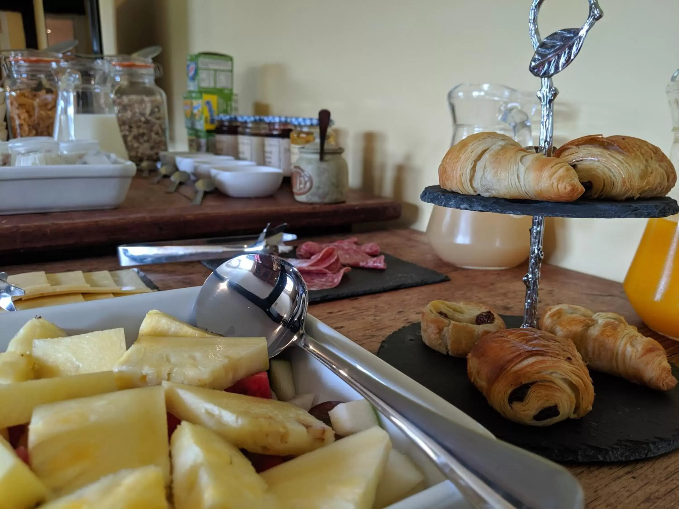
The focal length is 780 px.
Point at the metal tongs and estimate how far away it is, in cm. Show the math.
Pixel: (206, 248)
Edges: (118, 256), (296, 239)
Size in the image = sqrt((296 - 118)^2 + (256 - 239)^2) = 179 px
Physical size: about 20.0 cm
Depth = focal length * physical size / size in the image = 780 * 20.0 / 179 = 87.2 cm
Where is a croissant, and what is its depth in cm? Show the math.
Pixel: (506, 170)
Edges: (441, 161), (584, 188)
Size in the image = sqrt((584 - 441)^2 + (188 - 161)^2) = 146 px
Physical size: about 10.2 cm
Depth = focal length * physical size / size in the image = 780 * 10.2 / 146 = 54.5 cm
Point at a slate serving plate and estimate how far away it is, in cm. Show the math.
Pixel: (371, 279)
Edges: (210, 269), (449, 277)
Size in the image = sqrt((449 - 210)^2 + (277 - 269)^2) = 239 px
Physical size: about 24.8 cm
Depth = focal length * physical size / size in the image = 780 * 24.8 / 239 = 80.9 cm
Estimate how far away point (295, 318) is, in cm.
55.2
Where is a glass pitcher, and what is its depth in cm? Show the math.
Pixel: (476, 226)
Edges: (475, 268), (496, 85)
Size in the image = sqrt((496 - 475)^2 + (268 - 85)^2) = 184 px
Physical size: about 20.4 cm
Depth = focal length * physical size / size in the image = 780 * 20.4 / 184 = 86.5 cm
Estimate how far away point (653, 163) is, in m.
0.54
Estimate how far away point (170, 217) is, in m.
0.94
